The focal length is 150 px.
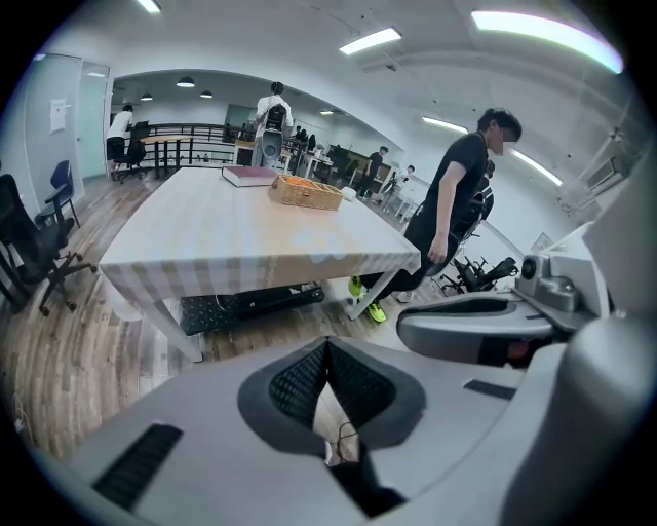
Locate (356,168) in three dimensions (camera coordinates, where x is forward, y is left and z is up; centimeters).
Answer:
(532.1, -112.4, 357.6)

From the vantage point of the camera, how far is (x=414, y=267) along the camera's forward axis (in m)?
0.856

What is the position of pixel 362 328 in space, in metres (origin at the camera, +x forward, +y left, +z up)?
(1.218, -0.297, -0.546)

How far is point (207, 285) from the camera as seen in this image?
0.319 metres

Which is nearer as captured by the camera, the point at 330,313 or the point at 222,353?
the point at 222,353

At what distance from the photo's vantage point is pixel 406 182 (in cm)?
456.9

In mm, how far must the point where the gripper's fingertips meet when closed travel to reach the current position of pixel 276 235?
369

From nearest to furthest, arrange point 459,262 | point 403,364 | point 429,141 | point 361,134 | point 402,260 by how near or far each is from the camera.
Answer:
point 403,364
point 402,260
point 459,262
point 429,141
point 361,134

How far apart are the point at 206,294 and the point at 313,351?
1.281ft

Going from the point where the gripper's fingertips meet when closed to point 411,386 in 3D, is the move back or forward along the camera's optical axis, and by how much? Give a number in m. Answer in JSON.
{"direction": "back", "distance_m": 0.065}

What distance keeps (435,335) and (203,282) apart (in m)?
0.425

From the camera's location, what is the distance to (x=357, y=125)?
4500 mm

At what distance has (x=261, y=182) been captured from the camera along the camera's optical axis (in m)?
0.650

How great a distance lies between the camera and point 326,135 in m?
4.555

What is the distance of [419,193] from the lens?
4328mm

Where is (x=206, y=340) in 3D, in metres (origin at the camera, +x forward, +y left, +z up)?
(0.709, 0.696, -0.451)

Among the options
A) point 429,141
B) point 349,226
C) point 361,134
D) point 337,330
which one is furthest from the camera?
point 361,134

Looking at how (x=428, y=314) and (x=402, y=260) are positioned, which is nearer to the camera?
(x=428, y=314)

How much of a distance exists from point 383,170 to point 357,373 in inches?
237.94

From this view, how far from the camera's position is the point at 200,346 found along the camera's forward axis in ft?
2.188

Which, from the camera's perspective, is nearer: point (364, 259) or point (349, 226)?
point (364, 259)

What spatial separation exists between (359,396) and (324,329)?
43.71 inches

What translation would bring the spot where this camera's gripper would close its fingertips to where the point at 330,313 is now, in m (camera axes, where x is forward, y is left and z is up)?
(1.109, -0.015, -0.361)

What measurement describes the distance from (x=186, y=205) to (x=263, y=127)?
2171 mm

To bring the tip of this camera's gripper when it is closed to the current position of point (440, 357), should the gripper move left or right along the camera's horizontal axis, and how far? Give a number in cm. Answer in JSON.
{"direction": "right", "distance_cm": 7.0}

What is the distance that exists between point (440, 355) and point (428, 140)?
6.366 m

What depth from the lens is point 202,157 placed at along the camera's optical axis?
2389 millimetres
